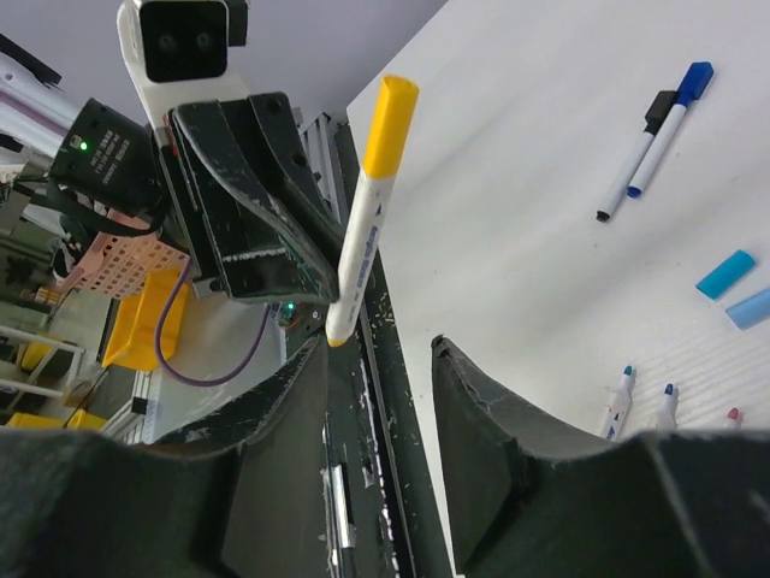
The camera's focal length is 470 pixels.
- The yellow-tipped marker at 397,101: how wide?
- 1.2 centimetres
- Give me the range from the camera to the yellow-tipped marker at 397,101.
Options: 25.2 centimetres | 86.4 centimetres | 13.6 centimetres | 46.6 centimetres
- 13.6 centimetres
